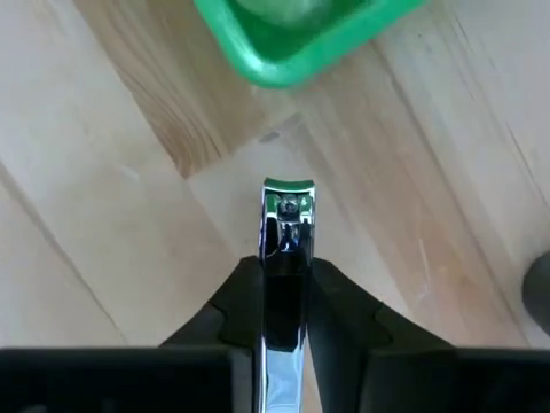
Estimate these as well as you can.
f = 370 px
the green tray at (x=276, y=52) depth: 0.063m
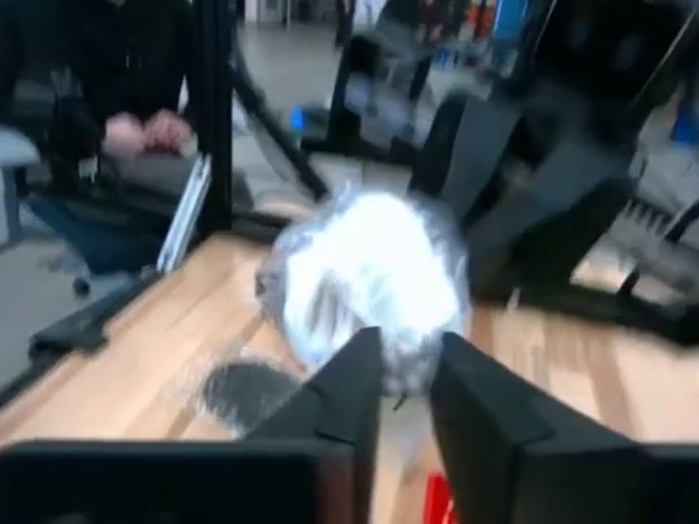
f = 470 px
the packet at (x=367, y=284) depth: 0.113m
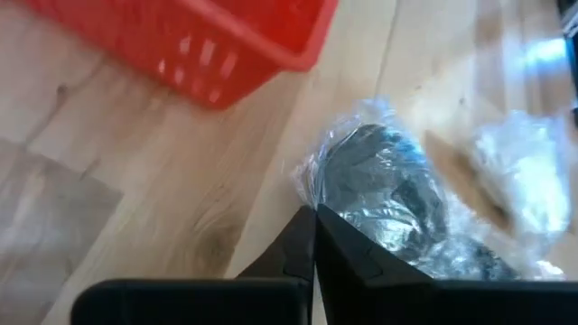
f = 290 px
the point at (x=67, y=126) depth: 0.098m
